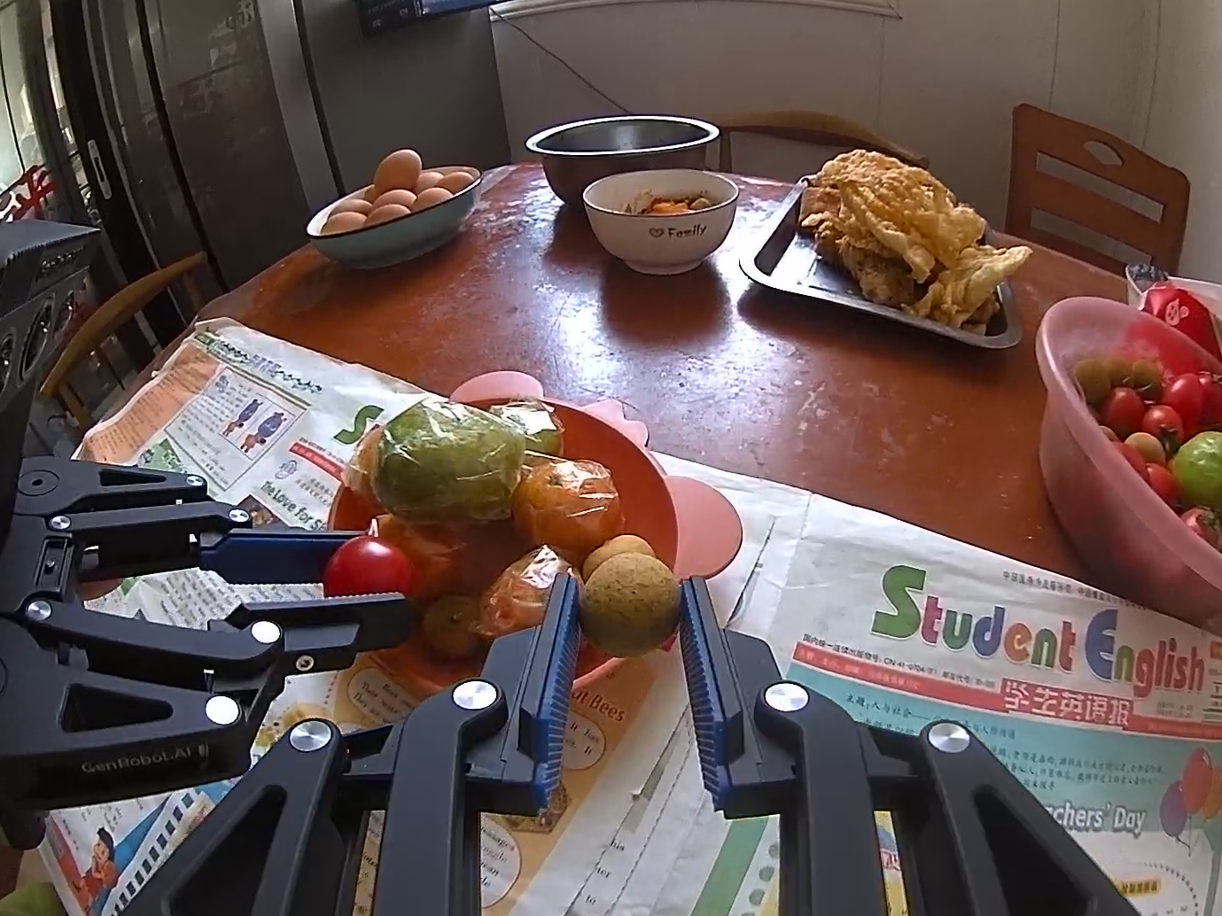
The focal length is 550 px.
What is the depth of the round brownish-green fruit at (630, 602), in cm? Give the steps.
Real size ≈ 2.3 cm
Opposite edges: (630, 553), (630, 657)
Size in the image = 657 − 553 = 104 px
Distance = focal length × real size / size in the image = 550 × 2.3 / 104 = 12.2 cm
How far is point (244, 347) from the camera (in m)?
0.36
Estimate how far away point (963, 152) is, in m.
0.85
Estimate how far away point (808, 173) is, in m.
1.02
